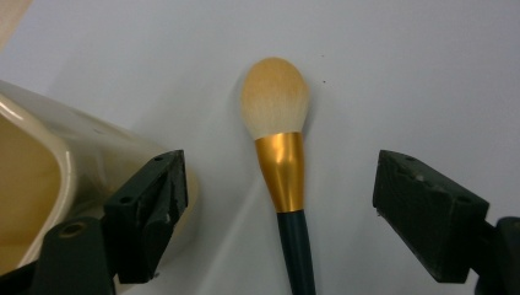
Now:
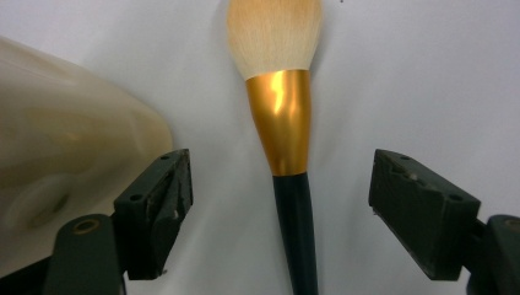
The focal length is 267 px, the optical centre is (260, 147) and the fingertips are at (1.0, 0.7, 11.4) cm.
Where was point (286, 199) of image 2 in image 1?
[286, 230]
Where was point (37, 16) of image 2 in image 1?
[103, 96]
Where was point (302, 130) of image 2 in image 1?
[298, 177]
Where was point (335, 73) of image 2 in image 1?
[322, 134]
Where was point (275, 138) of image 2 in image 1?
[277, 183]
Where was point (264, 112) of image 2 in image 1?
[269, 163]
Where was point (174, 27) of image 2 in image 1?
[201, 103]
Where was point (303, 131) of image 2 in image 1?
[299, 178]
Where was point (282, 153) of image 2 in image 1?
[283, 194]
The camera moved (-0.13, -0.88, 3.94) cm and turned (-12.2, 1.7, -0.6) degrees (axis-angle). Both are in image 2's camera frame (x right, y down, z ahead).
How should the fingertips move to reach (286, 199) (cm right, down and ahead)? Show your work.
Match in image 1: (286, 230)
Lens distortion: small
With the camera's turn undone = (286, 230) rotated by (12.2, -1.7, 0.6) degrees = (277, 171)
Parallax in y = 171 - 199 = -28 px
Pixels from centre = 171 - 147 = 24 px
Depth = (focal length · move down - pixels from centre · move ahead) / parallax = (267 · (-0.88) - 24 · 3.94) / (-28) = (-234.96 - 94.56) / (-28) = -329.52 / (-28) = 11.8 cm
Right of the camera = (x - centre x) · depth / focal length = (286 - 260) · 11.8 / 267 = 1.1 cm
Down from the camera = (y - centre y) · depth / focal length = (199 - 147) · 11.8 / 267 = 2.3 cm
From the fingertips = (right, down, depth) - fingertips = (1.1, 2.3, 11.8) - (1.0, 0.7, 11.4) = (0.1, 1.6, 0.4) cm
If I closed now, would that point be between the fingertips? maybe
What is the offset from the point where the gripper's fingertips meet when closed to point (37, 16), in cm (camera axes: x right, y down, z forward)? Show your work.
Match in image 1: (103, 96)
Lens distortion: small
With the camera's turn undone = (103, 96) rotated by (12.2, -1.7, 0.6) degrees = (82, 30)
Parallax in x = 82 - 37 = 45 px
Pixels from centre = 82 - 260 = -178 px
Depth = (focal length · move right - pixels from centre · move ahead) / parallax = (267 · (-0.13) - (-178) · 3.94) / 45 = (-34.71 - (-701.32)) / 45 = 666.61 / 45 = 14.8 cm
Right of the camera = (x - centre x) · depth / focal length = (37 - 260) · 14.8 / 267 = -12.4 cm
Down from the camera = (y - centre y) · depth / focal length = (16 - 147) · 14.8 / 267 = -7.3 cm
From the fingertips = (right, down, depth) - fingertips = (-12.4, -7.3, 14.8) - (1.0, 0.7, 11.4) = (-13.4, -8.0, 3.4) cm
If I closed now, would that point be between the fingertips? no
